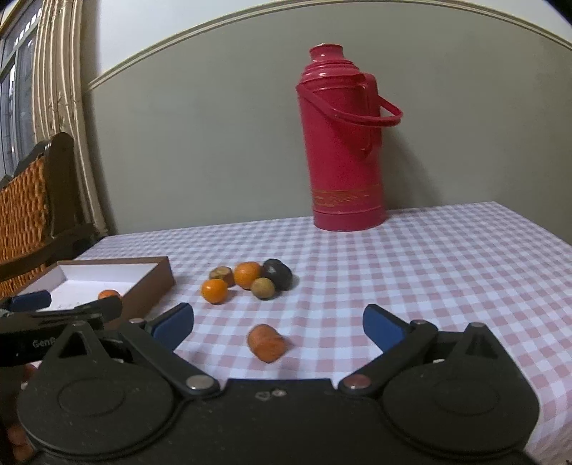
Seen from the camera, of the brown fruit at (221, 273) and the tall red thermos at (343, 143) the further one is the tall red thermos.
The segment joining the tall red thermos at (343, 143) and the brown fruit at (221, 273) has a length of 29.2 centimetres.
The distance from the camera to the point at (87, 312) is 13.3 centimetres.
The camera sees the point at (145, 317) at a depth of 30.1 centimetres.
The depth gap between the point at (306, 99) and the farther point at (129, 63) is 15.1 centimetres.
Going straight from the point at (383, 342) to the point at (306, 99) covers 44.0 centimetres.
